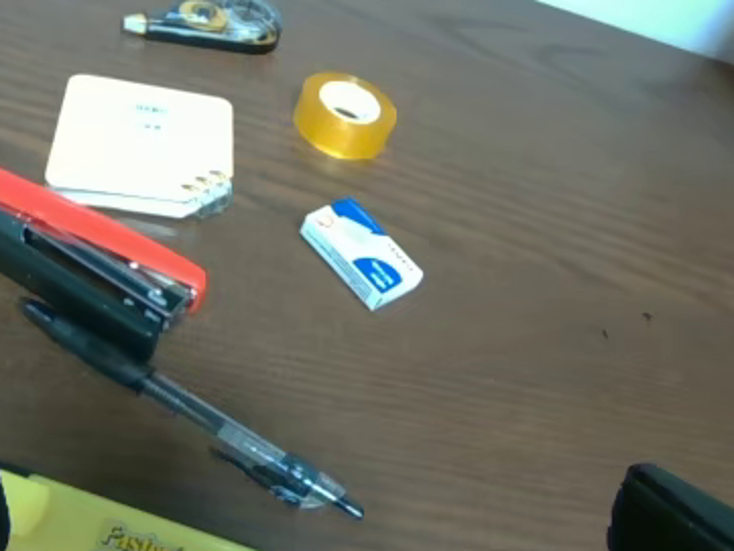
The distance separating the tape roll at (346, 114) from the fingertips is 287 mm.
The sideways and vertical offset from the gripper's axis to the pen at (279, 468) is 8 mm to the left and 91 mm down.
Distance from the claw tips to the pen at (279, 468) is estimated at 137 mm.
